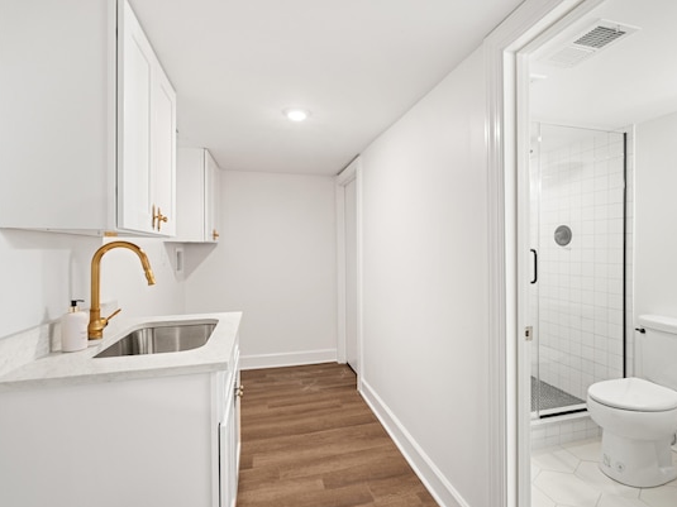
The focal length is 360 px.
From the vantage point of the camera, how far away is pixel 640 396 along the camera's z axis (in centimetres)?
206

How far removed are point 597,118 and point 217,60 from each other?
2.48m

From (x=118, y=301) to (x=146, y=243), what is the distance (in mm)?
629

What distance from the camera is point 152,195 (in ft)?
5.23

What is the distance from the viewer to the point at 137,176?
4.58 ft

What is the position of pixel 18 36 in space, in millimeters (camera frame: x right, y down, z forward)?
(-986, -674, 1186)

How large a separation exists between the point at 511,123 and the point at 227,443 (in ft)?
5.48

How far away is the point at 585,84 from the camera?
6.32ft

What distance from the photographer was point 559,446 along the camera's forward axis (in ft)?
8.14

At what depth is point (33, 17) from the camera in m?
1.19

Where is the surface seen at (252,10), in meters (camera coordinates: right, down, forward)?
(-0.32, -0.90, 1.37)

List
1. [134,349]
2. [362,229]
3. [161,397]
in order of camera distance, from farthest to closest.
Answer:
1. [362,229]
2. [134,349]
3. [161,397]

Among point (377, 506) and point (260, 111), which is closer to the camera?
point (377, 506)

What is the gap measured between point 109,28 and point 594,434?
359 centimetres

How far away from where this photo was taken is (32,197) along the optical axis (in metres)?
1.20

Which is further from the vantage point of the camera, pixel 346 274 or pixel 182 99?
pixel 346 274

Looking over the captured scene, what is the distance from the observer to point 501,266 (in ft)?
4.70

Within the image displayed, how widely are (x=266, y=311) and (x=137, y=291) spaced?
6.54 ft

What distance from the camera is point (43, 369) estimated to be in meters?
1.22

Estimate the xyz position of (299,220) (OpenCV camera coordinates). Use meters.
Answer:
(-0.45, -0.39, 4.37)

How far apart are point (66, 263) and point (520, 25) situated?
78.5 inches

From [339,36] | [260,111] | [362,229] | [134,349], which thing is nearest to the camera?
[339,36]

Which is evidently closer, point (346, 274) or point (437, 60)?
point (437, 60)
